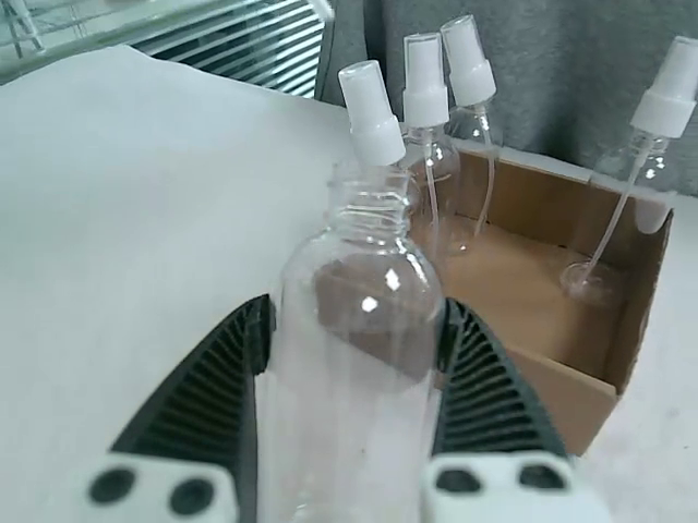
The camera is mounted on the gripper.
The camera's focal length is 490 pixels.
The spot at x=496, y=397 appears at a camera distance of 9.8 cm.
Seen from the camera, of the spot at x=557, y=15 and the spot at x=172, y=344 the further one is the spot at x=557, y=15.
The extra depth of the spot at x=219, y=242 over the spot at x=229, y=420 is 28.4 cm.
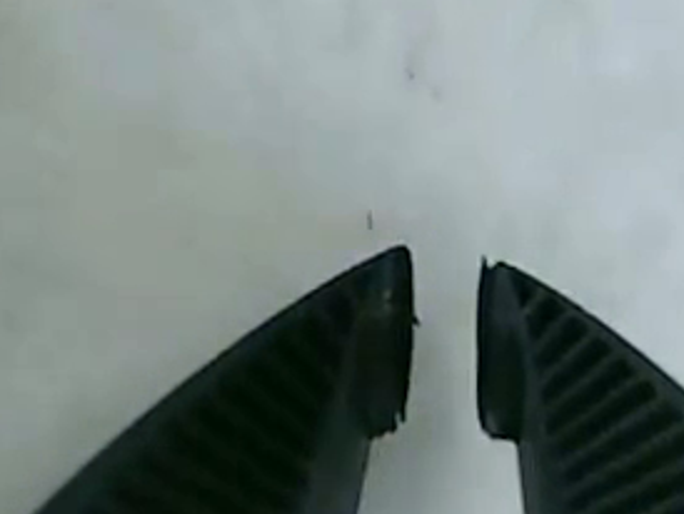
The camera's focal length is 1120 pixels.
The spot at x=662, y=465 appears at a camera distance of 10.0 cm.
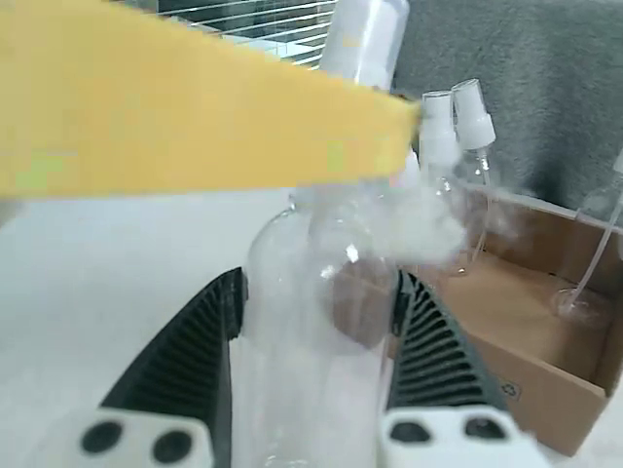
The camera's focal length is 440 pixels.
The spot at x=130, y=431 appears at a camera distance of 7.1 cm.
